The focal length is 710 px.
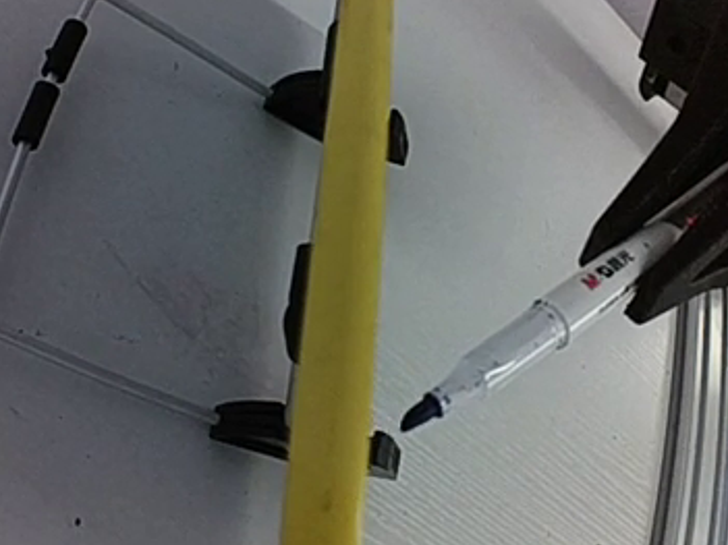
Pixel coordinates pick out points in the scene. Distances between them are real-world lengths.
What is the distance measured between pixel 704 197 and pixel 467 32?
35.3 cm

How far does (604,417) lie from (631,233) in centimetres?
28.8

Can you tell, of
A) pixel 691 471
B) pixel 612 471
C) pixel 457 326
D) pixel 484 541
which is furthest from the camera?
pixel 691 471

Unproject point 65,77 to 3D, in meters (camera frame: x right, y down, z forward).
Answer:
(-0.121, -0.079, 0.262)

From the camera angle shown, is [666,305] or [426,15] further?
[426,15]

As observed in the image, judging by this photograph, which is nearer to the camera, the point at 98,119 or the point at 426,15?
the point at 98,119

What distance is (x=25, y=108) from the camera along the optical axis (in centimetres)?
24.4

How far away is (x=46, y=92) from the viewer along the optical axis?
0.822 ft

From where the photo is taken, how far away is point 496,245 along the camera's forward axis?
0.395 m

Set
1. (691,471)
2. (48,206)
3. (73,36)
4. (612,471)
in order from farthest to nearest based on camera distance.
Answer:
(691,471), (612,471), (73,36), (48,206)

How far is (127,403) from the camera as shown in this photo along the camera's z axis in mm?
237

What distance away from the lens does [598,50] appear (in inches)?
23.67

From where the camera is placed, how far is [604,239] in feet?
0.463

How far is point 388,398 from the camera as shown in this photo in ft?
1.009

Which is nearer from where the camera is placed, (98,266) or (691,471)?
(98,266)

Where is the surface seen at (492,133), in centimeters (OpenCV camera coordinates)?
(8.2, -8.7, 43.6)

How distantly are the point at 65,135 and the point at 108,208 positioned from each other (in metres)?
0.035

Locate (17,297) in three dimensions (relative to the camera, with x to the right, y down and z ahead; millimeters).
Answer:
(-120, 10, 224)

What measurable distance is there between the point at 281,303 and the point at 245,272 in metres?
0.020

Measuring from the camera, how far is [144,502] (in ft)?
0.745

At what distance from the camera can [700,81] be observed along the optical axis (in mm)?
146

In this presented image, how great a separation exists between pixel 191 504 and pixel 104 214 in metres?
0.114

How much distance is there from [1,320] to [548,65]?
445 mm
